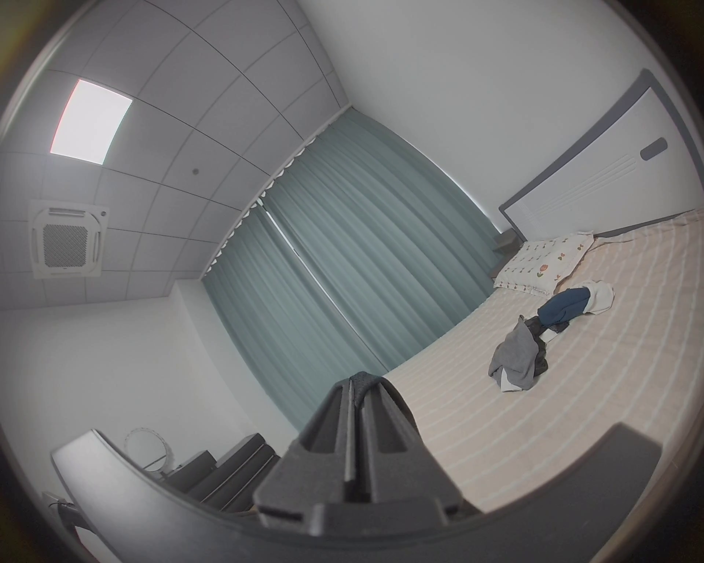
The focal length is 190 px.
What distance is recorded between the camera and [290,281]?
2068 mm

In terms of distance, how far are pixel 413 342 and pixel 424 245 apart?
3.007ft

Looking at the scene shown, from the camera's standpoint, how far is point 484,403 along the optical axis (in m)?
0.509

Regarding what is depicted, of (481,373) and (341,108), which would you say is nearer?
(481,373)

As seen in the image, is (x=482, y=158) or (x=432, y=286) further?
(x=432, y=286)

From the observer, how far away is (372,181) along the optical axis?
1791 mm

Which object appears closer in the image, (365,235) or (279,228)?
(365,235)

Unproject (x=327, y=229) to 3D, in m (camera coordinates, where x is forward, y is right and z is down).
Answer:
(1.934, -0.253, -0.543)

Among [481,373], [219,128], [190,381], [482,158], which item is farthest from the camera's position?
[190,381]

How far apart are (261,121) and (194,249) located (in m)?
1.804

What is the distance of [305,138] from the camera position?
192.8 cm

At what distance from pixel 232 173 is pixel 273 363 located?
229.5 centimetres

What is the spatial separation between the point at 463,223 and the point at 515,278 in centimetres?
81.5

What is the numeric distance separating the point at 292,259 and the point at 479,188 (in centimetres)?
195.8

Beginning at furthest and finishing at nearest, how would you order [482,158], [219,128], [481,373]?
1. [219,128]
2. [482,158]
3. [481,373]

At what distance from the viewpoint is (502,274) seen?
112.7cm

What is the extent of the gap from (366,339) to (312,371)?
0.779 metres

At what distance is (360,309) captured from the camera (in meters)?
1.851

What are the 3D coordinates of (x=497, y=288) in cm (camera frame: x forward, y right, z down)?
(120.4, 109.5, 5.1)

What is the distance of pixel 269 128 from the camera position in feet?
5.027

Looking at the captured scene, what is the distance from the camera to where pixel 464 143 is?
1044 millimetres

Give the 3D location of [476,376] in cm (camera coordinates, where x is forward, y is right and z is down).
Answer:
(66.9, 53.4, 40.5)

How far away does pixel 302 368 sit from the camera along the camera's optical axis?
6.798 feet
